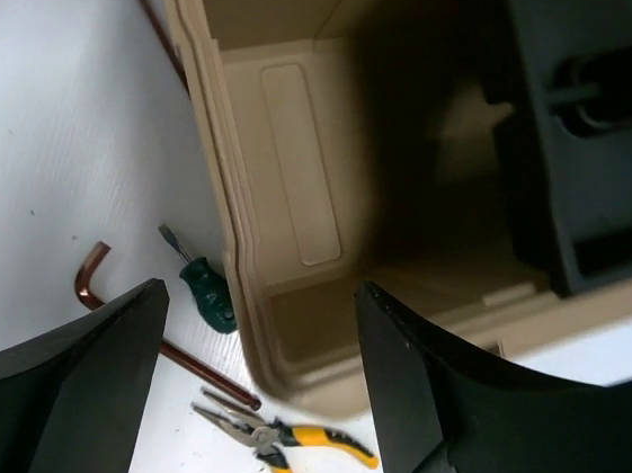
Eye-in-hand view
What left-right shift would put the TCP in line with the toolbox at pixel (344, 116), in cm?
6.0 to the right
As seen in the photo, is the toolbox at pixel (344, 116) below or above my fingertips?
Above
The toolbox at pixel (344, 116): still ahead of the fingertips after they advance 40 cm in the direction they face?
Nope
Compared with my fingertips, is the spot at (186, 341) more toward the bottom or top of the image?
Bottom
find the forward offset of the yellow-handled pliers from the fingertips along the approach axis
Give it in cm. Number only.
2.3
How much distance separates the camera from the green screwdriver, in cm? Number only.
32.9
